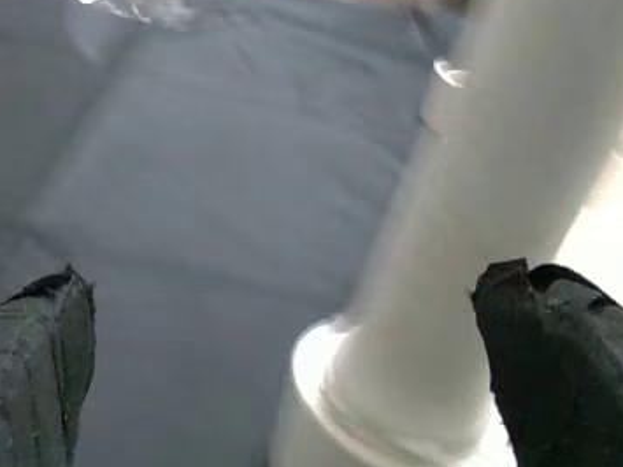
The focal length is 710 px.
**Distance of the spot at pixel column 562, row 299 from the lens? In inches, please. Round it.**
Maybe 3 in.

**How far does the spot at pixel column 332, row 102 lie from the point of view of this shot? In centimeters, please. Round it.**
Its depth is about 47 cm.

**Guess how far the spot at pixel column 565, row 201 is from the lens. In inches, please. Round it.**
Around 5 in.

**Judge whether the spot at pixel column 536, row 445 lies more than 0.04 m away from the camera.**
Yes.

